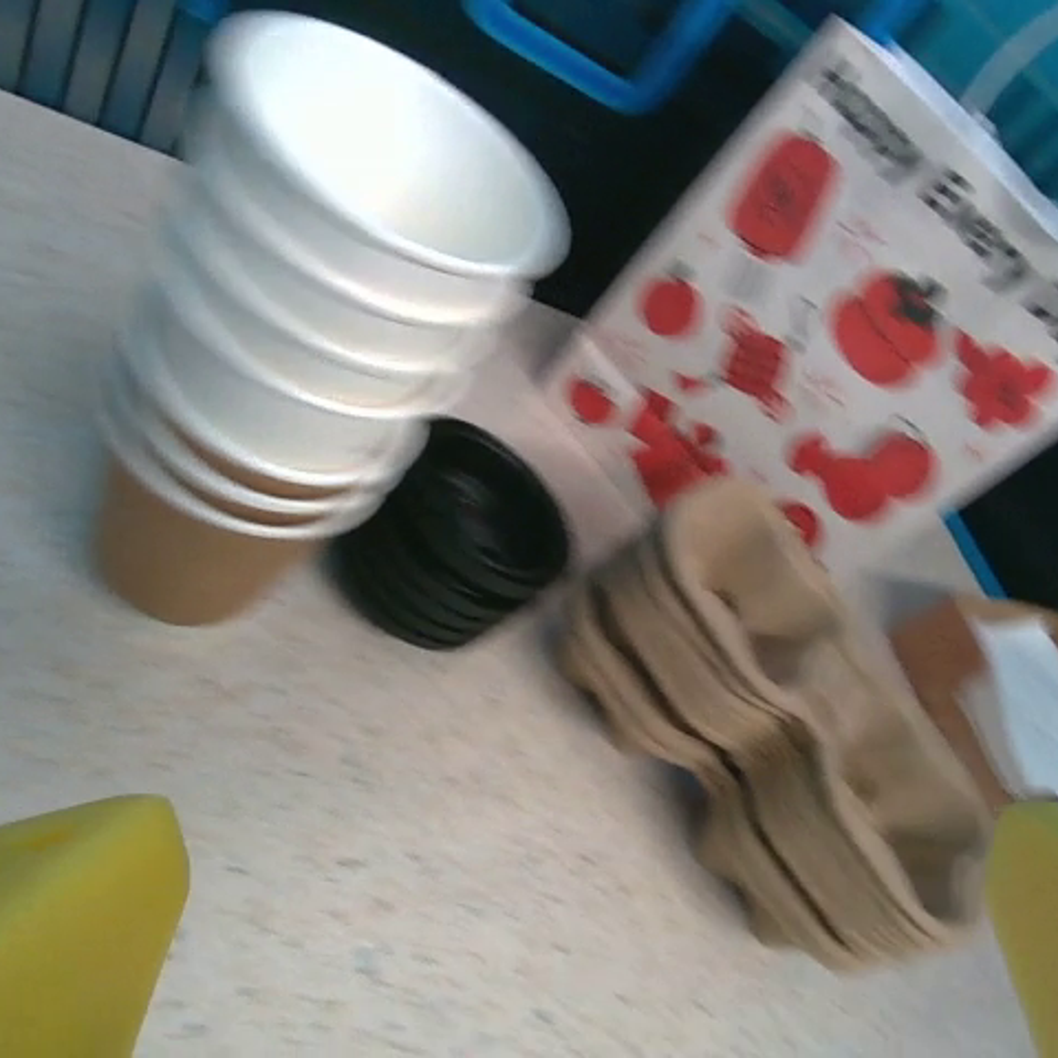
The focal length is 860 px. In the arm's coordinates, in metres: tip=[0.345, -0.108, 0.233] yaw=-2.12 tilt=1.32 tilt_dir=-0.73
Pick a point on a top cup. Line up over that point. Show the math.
Top cup: at (378, 166)
Going straight down, the gripper lands: below the image
Offset right in the image: about -0.044 m
Offset up in the image: about 0.194 m
Image right, in the arm's axes = (cos(yaw), sin(yaw)) = (cos(-2.12), sin(-2.12)) = (-0.522, -0.853)
Image up, in the arm's axes = (-sin(yaw), cos(yaw)) = (0.853, -0.522)
Move = offset right * image right + offset up * image up = -0.044 * (-0.522, -0.853) + 0.194 * (0.853, -0.522) = (0.188, -0.064) m
Target = tip + move = (0.345, -0.108) + (0.188, -0.064) = (0.533, -0.172) m
Length of the move = sqrt(0.188^2 + (-0.064)^2) = 0.199 m
Lined up already (within 0.02 m)? 0.199 >= 0.02, so no
